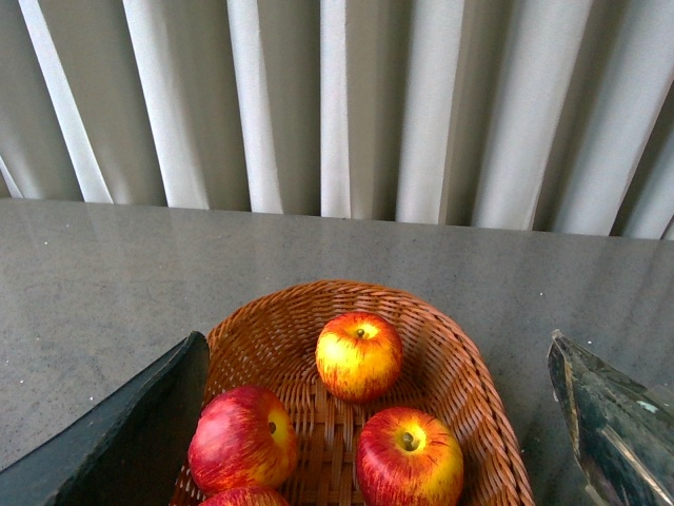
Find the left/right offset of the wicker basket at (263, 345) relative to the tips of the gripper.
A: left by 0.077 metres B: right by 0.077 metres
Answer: A
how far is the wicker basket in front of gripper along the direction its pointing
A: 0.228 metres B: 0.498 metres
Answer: A
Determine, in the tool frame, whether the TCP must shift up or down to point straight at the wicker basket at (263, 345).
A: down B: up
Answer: A
